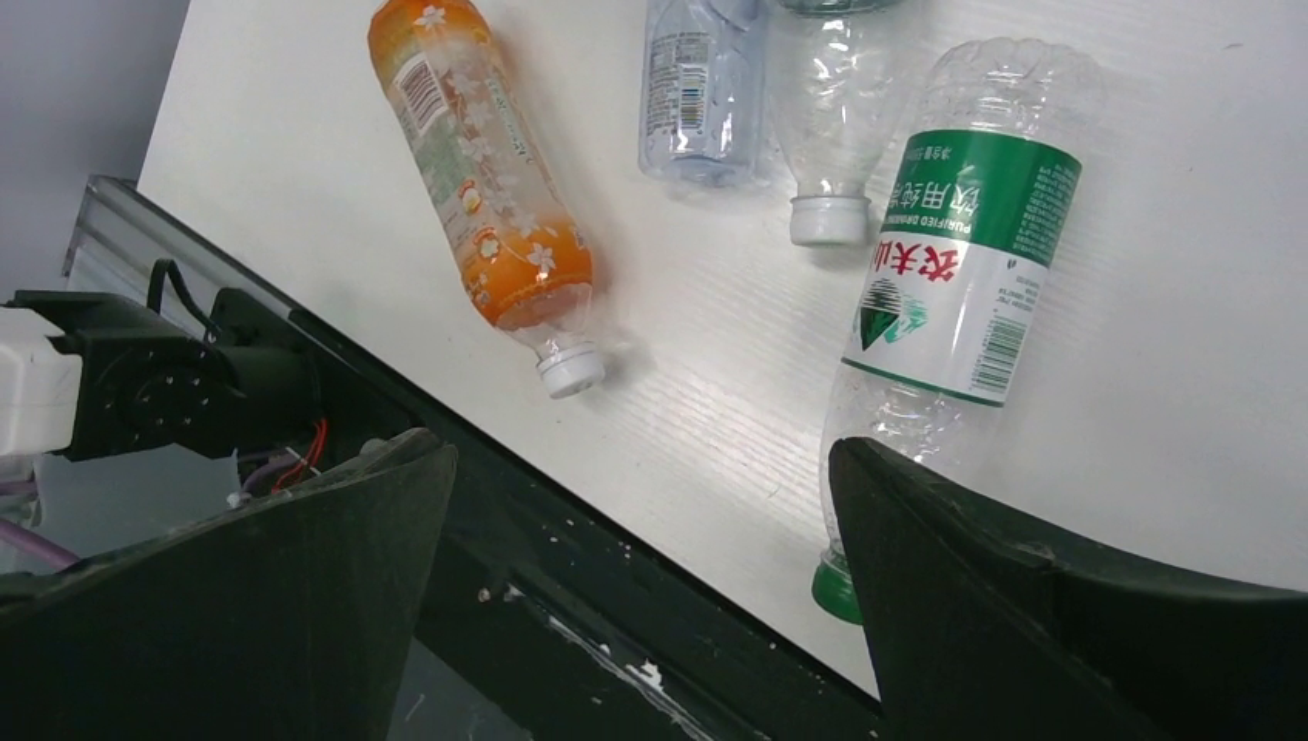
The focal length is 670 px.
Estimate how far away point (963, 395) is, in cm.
23.6
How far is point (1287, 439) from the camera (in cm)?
24.4
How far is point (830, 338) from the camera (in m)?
0.310
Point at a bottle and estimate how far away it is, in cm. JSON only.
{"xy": [520, 247], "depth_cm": 30.6}
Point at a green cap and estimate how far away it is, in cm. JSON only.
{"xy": [833, 585], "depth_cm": 26.8}
